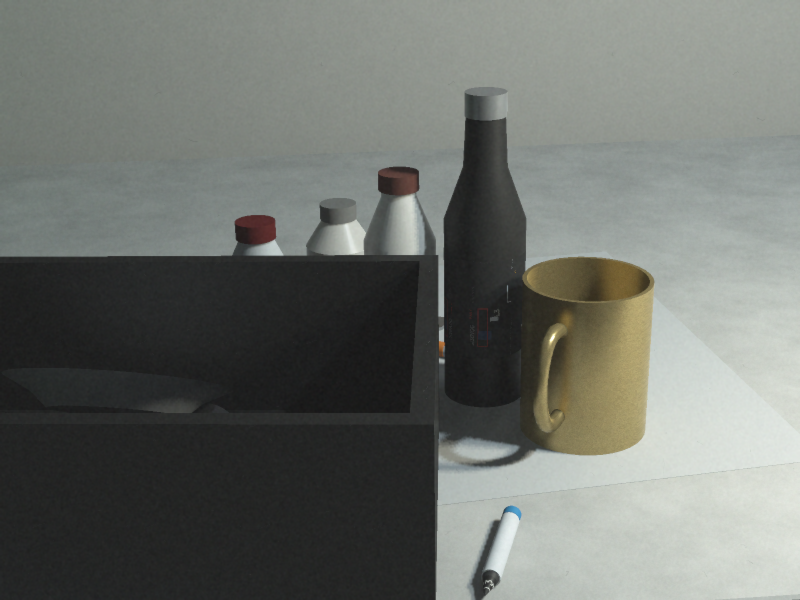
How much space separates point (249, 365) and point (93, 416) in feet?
0.837

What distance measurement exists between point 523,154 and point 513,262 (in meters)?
0.720

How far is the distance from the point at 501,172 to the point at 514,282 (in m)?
0.081

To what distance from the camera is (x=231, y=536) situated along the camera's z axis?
671 millimetres

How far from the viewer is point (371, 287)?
88.0 cm

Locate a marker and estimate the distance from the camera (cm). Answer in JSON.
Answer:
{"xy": [500, 548], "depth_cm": 72.9}

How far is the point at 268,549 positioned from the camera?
0.673m

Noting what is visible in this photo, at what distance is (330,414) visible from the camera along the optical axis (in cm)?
65.4

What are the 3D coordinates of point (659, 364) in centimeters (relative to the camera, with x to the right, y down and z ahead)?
(20.7, 5.1, 98.8)

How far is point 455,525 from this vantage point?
30.47 inches

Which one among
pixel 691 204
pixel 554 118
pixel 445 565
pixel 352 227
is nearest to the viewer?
pixel 445 565

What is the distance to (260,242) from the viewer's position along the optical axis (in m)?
0.904

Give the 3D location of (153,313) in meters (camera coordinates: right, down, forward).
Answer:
(-0.178, 0.010, 0.893)

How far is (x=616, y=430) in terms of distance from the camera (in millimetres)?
849

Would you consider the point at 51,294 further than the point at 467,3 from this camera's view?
No

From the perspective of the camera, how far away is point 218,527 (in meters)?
0.669

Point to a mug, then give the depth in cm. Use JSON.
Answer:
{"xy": [585, 354], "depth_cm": 82.5}

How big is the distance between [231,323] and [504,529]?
26.5 centimetres

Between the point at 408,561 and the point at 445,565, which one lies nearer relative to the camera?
the point at 408,561
